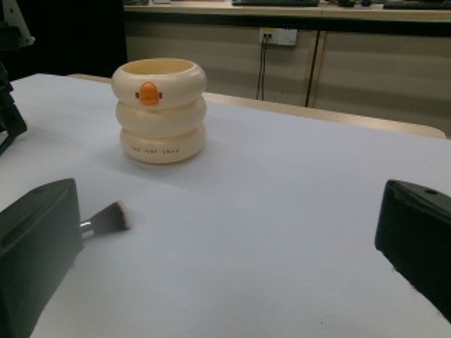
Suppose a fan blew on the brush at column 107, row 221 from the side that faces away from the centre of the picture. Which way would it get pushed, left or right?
right
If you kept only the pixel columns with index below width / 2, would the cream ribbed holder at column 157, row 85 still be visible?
yes
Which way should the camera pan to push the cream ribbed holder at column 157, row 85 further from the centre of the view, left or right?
right
